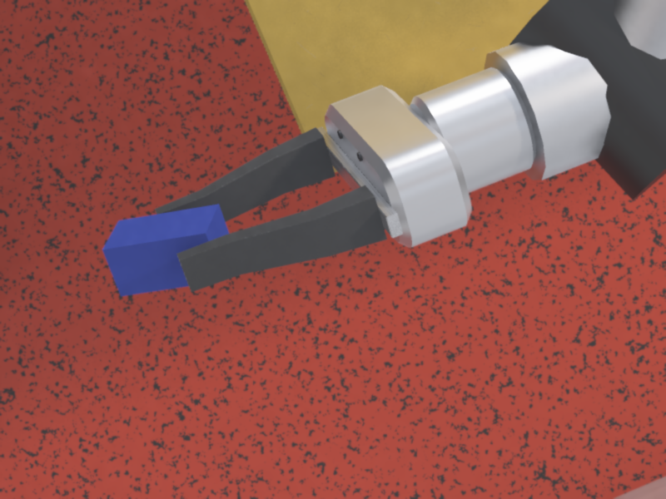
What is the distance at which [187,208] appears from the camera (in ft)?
2.59

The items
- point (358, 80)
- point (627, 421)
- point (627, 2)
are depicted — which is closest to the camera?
point (627, 2)

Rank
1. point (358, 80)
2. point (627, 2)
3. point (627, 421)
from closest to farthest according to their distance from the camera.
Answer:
point (627, 2) < point (358, 80) < point (627, 421)

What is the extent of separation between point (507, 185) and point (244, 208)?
3.073ft

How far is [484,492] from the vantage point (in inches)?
65.52

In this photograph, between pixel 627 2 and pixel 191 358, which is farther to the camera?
pixel 191 358

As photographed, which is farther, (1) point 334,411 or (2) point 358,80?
(1) point 334,411

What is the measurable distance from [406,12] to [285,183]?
0.19 meters

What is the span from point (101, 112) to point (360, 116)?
100.3 cm

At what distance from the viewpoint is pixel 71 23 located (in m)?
1.76

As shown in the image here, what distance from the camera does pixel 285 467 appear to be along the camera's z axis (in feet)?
5.51

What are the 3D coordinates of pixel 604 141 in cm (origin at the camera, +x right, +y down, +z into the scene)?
(14.0, -5.6, 77.7)

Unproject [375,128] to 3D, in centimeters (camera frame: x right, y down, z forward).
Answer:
(2.1, -6.2, 76.7)

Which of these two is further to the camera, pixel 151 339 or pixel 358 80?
pixel 151 339

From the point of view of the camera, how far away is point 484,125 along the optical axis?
30.01 inches

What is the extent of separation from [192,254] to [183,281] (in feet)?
0.09

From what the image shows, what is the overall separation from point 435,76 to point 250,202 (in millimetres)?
188

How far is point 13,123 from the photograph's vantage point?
1748mm

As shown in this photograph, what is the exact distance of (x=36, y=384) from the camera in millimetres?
1708

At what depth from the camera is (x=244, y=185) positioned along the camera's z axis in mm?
799

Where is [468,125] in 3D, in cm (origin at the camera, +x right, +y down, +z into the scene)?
(6.8, -6.3, 76.1)

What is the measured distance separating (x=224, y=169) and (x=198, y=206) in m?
0.94

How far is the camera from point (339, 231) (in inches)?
28.90
